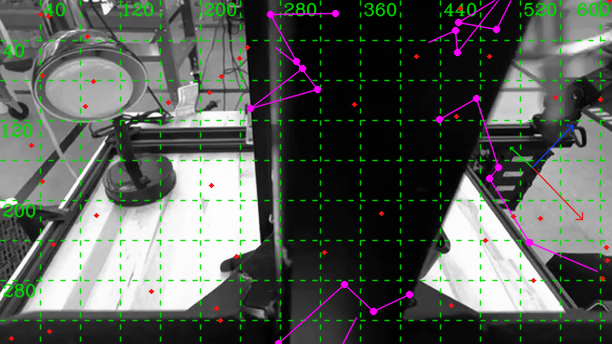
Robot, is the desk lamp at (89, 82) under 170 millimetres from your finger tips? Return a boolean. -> false
